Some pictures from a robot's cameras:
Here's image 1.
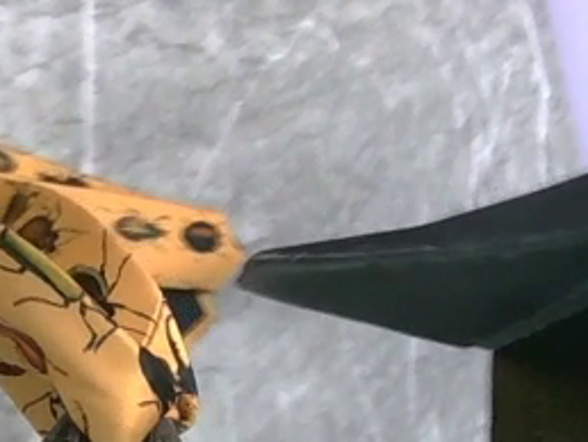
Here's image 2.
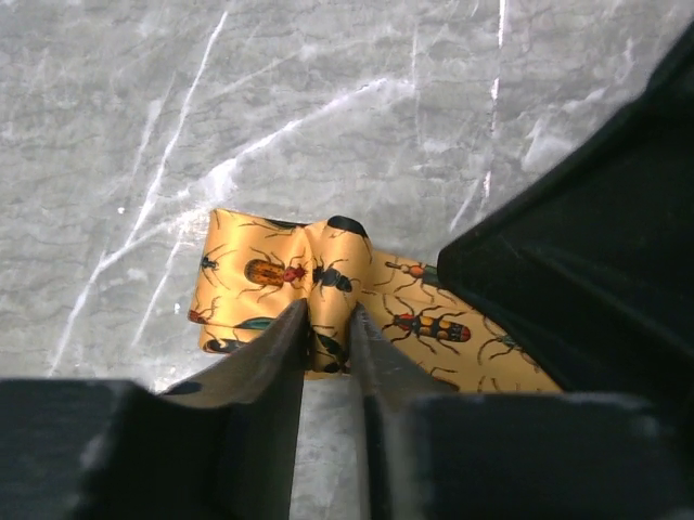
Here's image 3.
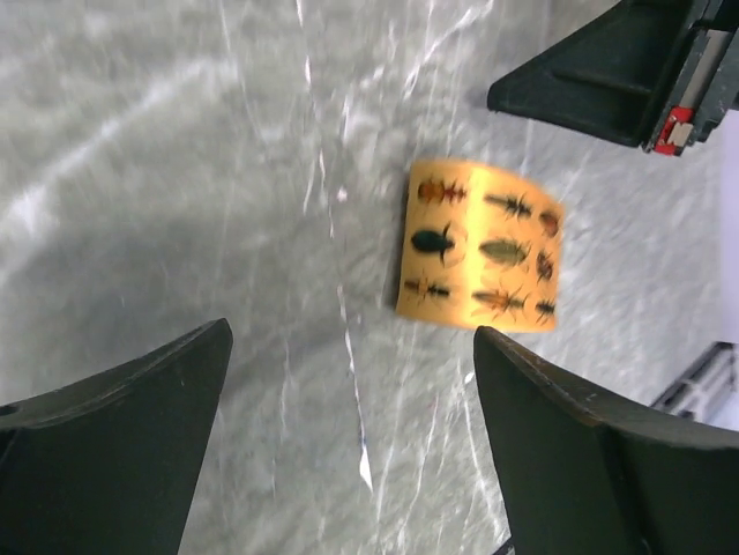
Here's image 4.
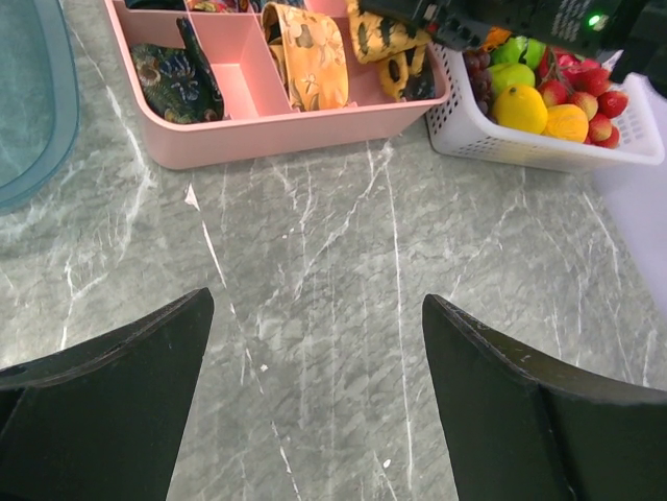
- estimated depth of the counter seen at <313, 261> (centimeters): 39.5
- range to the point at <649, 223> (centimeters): 63.1
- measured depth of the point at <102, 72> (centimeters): 36.3
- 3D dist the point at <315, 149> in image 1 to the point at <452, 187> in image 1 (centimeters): 12.6
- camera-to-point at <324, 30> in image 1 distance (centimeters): 47.0
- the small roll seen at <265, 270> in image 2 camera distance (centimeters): 15.1
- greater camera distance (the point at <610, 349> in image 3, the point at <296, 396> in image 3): point at <610, 349> in image 3
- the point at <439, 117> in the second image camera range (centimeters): 17.9
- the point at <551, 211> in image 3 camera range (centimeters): 22.2
